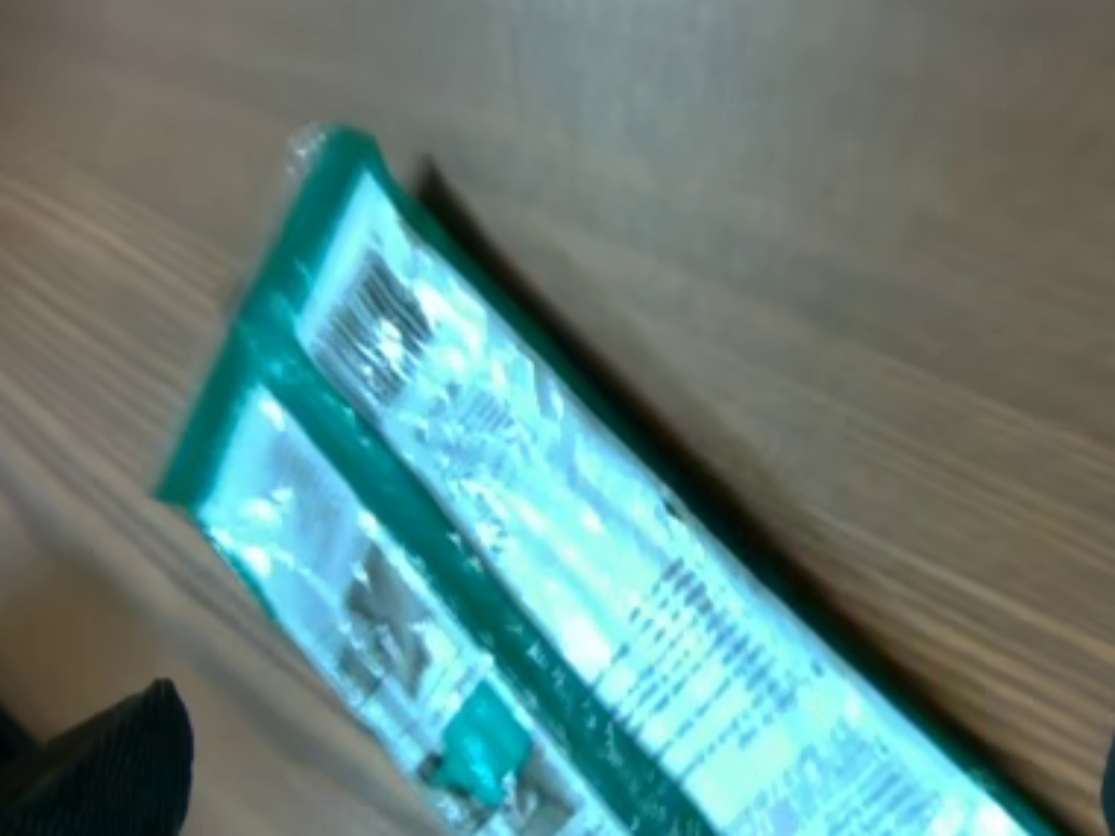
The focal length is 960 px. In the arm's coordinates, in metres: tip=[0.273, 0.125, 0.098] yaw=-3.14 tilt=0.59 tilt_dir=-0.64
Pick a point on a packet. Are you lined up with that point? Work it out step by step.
Packet: at (667, 764)
Spot straight below the gripper: (917, 520)
Offset right in the image ≈ -0.049 m
Offset up in the image ≈ -0.058 m
Image right, in the arm's axes = (cos(yaw), sin(yaw)) = (cos(-3.14), sin(-3.14)) = (-1.000, -0.002)
Image up, in the arm's axes = (-sin(yaw), cos(yaw)) = (0.002, -1.000)
Move = offset right * image right + offset up * image up = -0.049 * (-1.000, -0.002) + (-0.058) * (0.002, -1.000) = (0.049, 0.058) m
Goal = tip + move = (0.273, 0.125) + (0.049, 0.058) = (0.322, 0.183) m
Distance to move = sqrt(0.049^2 + 0.058^2) = 0.076 m
Lined up (within 0.02 m)? 0.076 >= 0.02, so no
